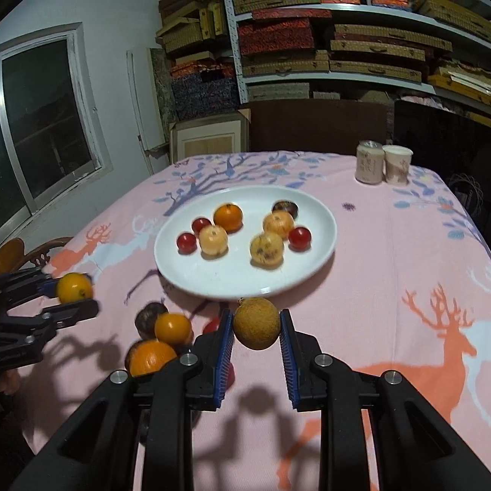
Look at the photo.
the red tomato at 300,237 width across - 3.0 centimeters.
spatial distance the small brown round fruit at 256,323 to the plate at 229,277 - 18.1 centimeters.
depth order the paper cup at 399,157 vs the red tomato at 300,237 - farther - The paper cup.
deeper object, the plate at 229,277 vs the small brown round fruit at 256,323 - The plate.
